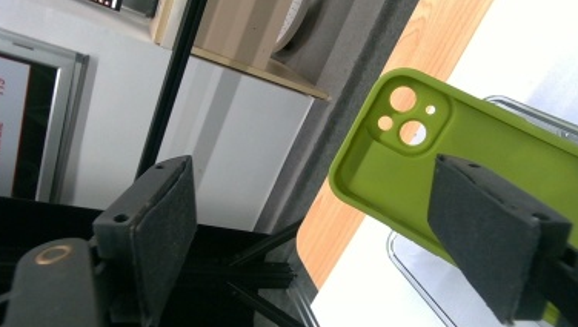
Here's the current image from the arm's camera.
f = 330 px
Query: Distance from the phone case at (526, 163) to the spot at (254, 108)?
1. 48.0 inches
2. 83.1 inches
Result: 1
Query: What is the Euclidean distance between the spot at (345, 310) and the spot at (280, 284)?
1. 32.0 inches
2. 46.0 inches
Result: 2
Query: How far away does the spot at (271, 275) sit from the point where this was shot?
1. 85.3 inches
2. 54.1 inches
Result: 2
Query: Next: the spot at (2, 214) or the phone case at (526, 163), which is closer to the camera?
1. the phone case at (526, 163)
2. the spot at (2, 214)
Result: 1
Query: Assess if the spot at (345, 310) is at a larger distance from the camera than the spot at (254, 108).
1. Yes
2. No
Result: 2
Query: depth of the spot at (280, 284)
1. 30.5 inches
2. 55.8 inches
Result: 2
